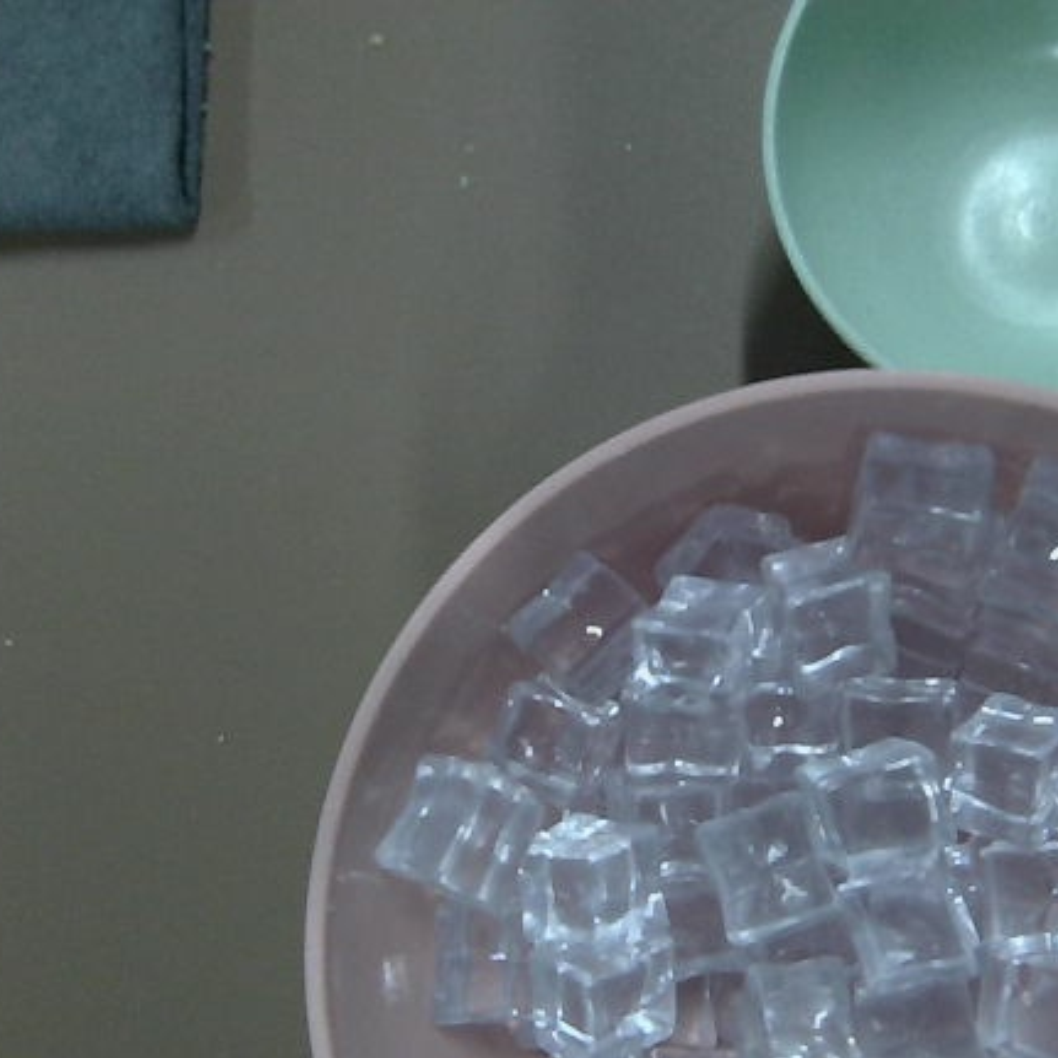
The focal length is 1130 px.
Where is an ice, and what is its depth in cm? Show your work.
Pixel: (460, 835)
Edges: (439, 893), (490, 768)
Span in the image = sqrt((490 - 439)^2 + (893 - 768)^2) = 135 px
Physical span: about 2.7 cm
Depth = focal length * physical span / span in the image = 1130 * 2.7 / 135 = 22.6 cm
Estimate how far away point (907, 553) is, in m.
0.21
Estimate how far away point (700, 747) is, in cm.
23.1
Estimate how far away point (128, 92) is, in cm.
31.5
